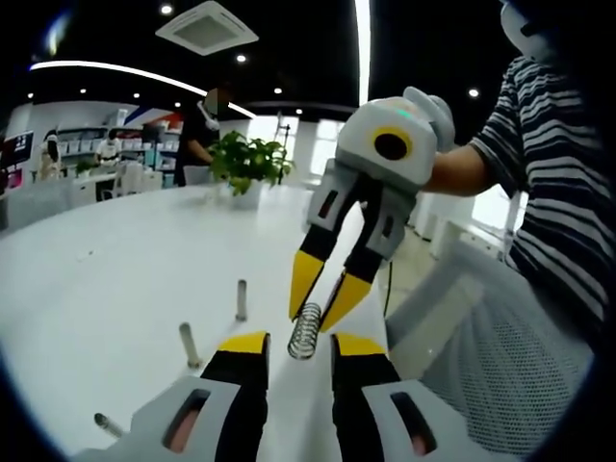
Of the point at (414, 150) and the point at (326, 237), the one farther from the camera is the point at (326, 237).
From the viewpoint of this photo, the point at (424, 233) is 4032 millimeters away.
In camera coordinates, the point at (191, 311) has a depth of 230 millimeters.
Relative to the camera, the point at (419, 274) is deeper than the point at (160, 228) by 1928 millimeters.
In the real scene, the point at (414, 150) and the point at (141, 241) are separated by 542 millimeters, point to point.
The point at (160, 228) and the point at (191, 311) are 376 millimeters apart.
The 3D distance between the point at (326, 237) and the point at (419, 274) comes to 2750 millimeters.
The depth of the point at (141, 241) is 378 millimeters.
